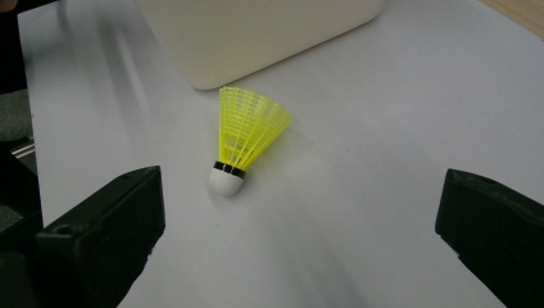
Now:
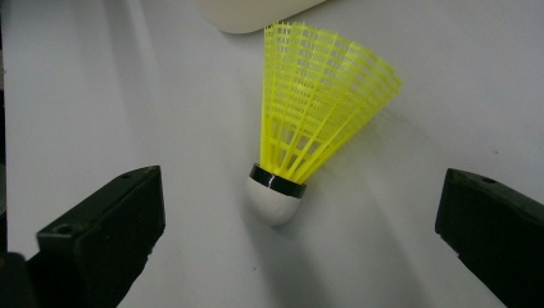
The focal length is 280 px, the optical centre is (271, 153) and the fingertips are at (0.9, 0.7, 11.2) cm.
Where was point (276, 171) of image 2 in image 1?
[228, 162]
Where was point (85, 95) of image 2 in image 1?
[97, 128]
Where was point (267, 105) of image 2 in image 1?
[222, 128]
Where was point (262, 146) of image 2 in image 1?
[219, 150]
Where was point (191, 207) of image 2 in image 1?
[176, 193]
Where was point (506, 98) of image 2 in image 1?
[356, 123]
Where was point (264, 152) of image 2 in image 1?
[221, 152]
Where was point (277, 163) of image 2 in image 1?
[228, 158]
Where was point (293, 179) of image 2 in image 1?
[237, 166]
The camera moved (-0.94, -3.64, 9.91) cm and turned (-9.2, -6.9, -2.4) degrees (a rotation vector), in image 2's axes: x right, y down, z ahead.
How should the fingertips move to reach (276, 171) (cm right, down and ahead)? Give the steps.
Match in image 1: (228, 162)
Lens distortion: small
Corrected for the turn = (228, 162) rotated by (9.2, 6.9, 2.4) degrees = (263, 116)
Parallax in y = 116 - 171 = -55 px
Pixels from centre = 116 - 153 = -37 px
Depth = (focal length * move down - pixels from centre * move ahead) / parallax = (280 * (-3.64) - (-37) * 9.91) / (-55) = (-1019.2 - (-366.67)) / (-55) = -652.53 / (-55) = 11.9 cm
Right of the camera = (x - centre x) * depth / focal length = (276 - 271) * 11.9 / 280 = 0.2 cm
Down from the camera = (y - centre y) * depth / focal length = (171 - 153) * 11.9 / 280 = 0.8 cm
Offset = (right, down, depth) - fingertips = (0.2, 0.8, 11.9) - (0.9, 0.7, 11.2) = (-0.7, 0.1, 0.7) cm
Between the fingers? maybe
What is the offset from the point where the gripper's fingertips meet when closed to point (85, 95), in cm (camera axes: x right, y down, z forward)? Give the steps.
Match in image 1: (97, 128)
Lens distortion: small
Corrected for the turn = (97, 128) rotated by (9.2, 6.9, 2.4) degrees = (139, 78)
Parallax in x = 139 - 85 = 54 px
Pixels from centre = 139 - 271 = -132 px
Depth = (focal length * move right - pixels from centre * move ahead) / parallax = (280 * (-0.94) - (-132) * 9.91) / 54 = (-263.2 - (-1308.12)) / 54 = 1044.92 / 54 = 19.4 cm
Right of the camera = (x - centre x) * depth / focal length = (85 - 271) * 19.4 / 280 = -12.9 cm
Down from the camera = (y - centre y) * depth / focal length = (95 - 153) * 19.4 / 280 = -4.0 cm
Offset = (right, down, depth) - fingertips = (-12.9, -4.0, 19.4) - (0.9, 0.7, 11.2) = (-13.8, -4.7, 8.2) cm
Between the fingers? no
